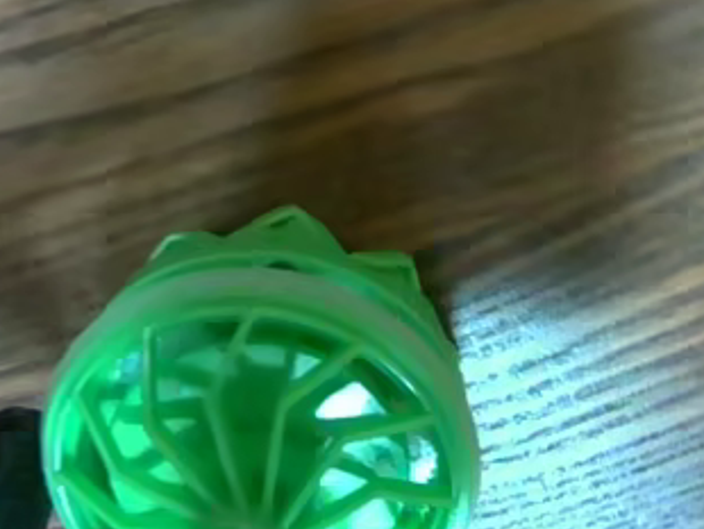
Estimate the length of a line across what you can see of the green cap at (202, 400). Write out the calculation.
Actual size ~ 4.6 cm
Opposite edges: (51, 400), (464, 400)
Apparent size = 464 - 51 = 413 px
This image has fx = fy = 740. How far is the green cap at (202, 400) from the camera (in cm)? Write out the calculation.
Depth = focal length * actual size / apparent size = 740 * 4.6 / 413 = 8.2 cm
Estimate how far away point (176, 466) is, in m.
0.077
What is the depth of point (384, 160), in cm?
9.7
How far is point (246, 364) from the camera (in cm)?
8.0
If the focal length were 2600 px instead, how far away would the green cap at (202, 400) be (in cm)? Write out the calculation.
Depth = focal length * actual size / apparent size = 2600 * 4.6 / 413 = 29.0 cm
